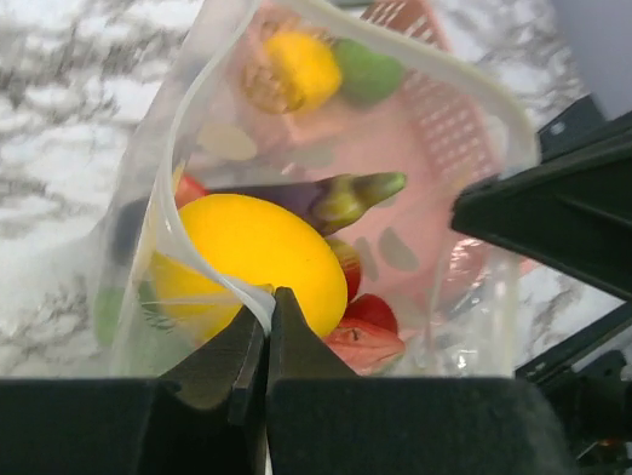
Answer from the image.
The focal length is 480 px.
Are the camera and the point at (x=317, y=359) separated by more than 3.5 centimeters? Yes
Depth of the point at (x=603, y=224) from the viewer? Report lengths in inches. 6.5 inches
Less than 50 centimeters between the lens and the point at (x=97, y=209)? Yes
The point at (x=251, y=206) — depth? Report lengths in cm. 19.7 centimeters
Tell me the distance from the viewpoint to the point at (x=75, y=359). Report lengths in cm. 33.0 centimeters
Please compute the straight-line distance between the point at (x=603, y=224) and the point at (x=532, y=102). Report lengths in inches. 22.1 inches
